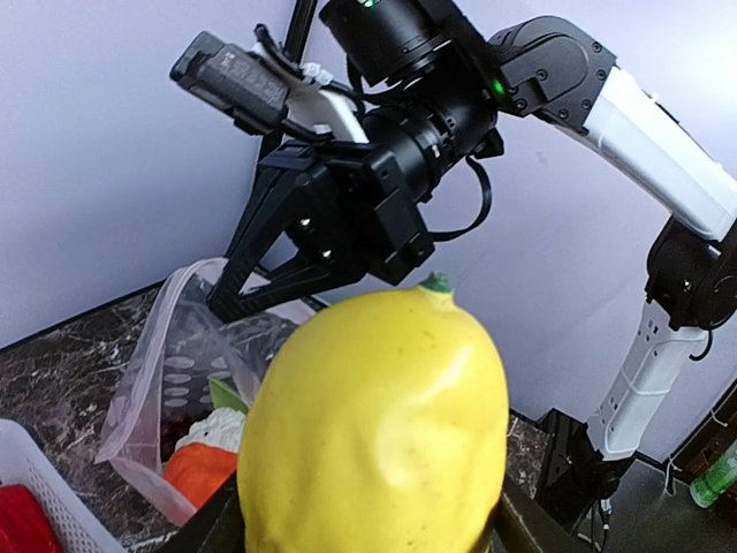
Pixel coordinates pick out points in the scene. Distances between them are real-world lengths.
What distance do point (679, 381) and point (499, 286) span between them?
1.264ft

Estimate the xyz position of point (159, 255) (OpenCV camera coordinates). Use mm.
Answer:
(-365, -42, 663)

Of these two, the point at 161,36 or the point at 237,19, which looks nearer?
the point at 161,36

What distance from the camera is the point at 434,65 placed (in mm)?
210

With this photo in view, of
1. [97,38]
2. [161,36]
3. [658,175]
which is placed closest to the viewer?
[658,175]

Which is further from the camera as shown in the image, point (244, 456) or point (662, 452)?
point (662, 452)

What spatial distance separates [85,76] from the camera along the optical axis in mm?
395

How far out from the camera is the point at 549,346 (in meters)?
0.631

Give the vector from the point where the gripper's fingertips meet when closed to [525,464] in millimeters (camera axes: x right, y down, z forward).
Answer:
(252, 230, 427)

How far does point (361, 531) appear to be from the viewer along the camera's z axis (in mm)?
59

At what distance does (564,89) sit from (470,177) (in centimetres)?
44.4

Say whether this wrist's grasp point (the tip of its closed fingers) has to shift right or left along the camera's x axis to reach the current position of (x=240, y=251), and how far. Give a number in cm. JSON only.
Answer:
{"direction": "left", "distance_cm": 5.9}

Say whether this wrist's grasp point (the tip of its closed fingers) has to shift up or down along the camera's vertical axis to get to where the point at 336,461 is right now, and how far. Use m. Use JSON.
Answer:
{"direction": "up", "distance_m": 0.023}

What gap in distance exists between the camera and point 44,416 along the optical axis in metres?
0.360

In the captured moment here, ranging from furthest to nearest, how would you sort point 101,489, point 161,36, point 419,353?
point 161,36, point 101,489, point 419,353

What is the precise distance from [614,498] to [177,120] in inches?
36.87

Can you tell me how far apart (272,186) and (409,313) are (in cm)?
13.7

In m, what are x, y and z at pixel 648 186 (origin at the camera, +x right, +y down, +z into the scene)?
(0.206, -0.065, 0.223)

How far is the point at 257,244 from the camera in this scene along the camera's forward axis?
0.596 ft

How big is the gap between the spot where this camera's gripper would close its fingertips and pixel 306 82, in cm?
15.3

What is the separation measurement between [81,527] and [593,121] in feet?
1.510

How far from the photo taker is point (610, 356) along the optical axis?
0.577 metres

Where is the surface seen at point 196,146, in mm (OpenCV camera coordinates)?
(-286, -231, 632)

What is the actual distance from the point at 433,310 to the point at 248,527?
0.202 ft

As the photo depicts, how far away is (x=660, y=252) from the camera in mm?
301

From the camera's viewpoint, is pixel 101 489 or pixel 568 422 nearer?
pixel 101 489

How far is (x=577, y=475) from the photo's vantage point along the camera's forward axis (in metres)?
0.399
